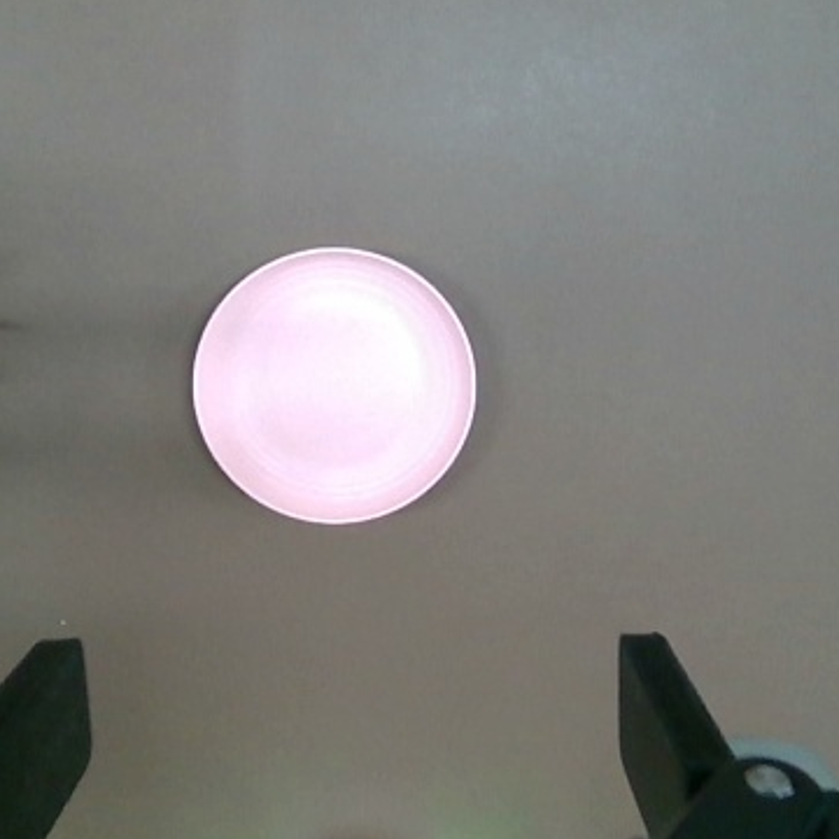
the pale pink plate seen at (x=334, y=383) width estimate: 19.9 centimeters
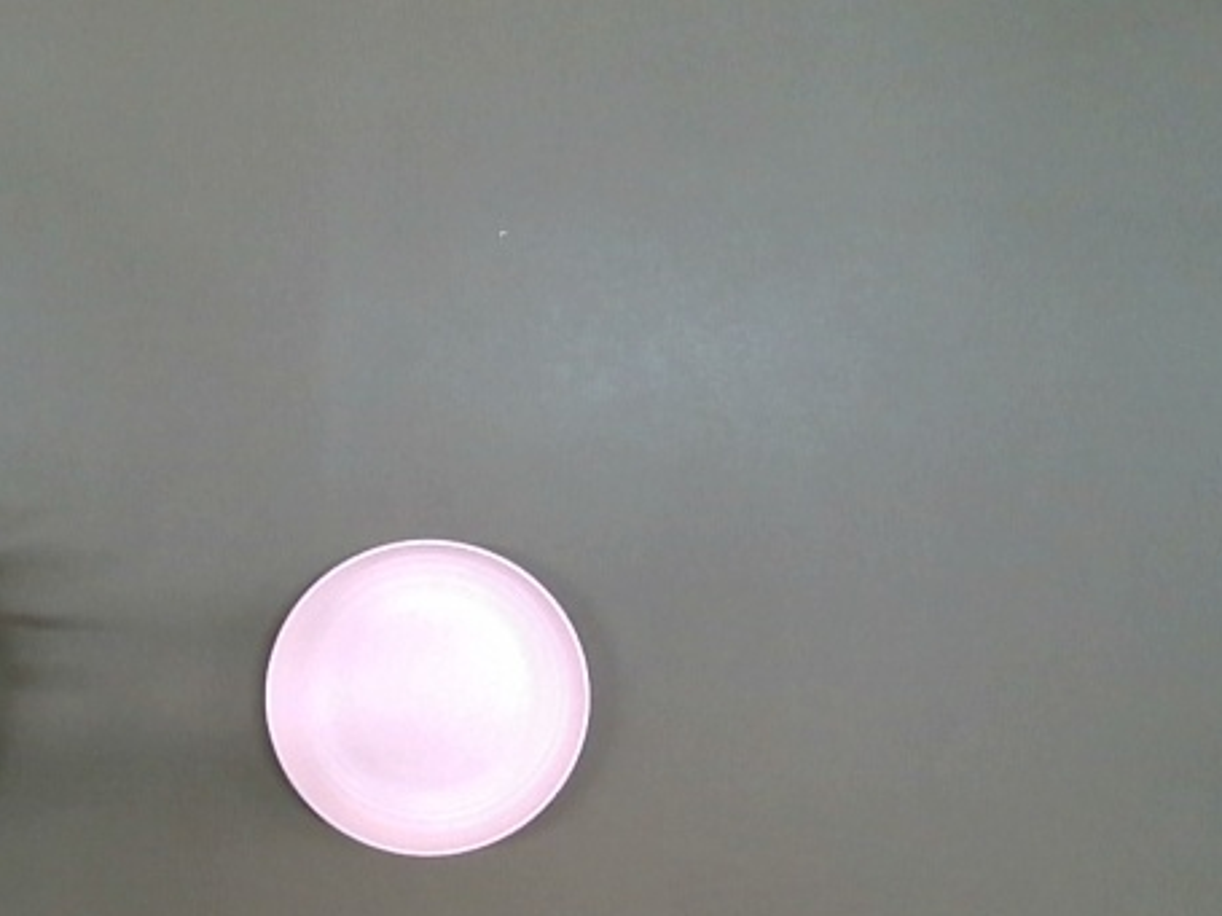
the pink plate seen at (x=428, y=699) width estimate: 19.9 centimeters
